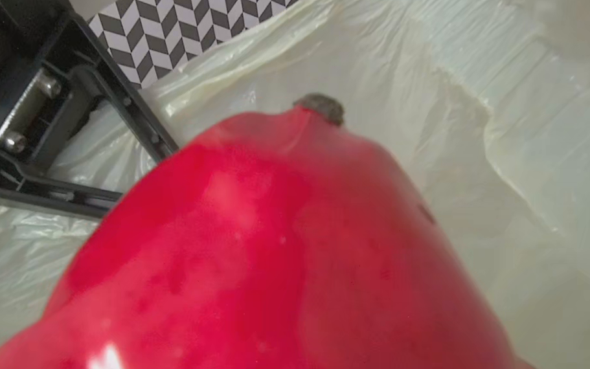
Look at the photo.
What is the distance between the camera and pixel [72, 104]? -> 5.5 inches
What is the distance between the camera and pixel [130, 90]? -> 5.5 inches
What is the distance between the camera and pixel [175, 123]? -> 5.9 inches
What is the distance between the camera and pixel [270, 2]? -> 26.7 inches
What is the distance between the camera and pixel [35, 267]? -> 5.4 inches
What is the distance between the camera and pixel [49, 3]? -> 5.1 inches
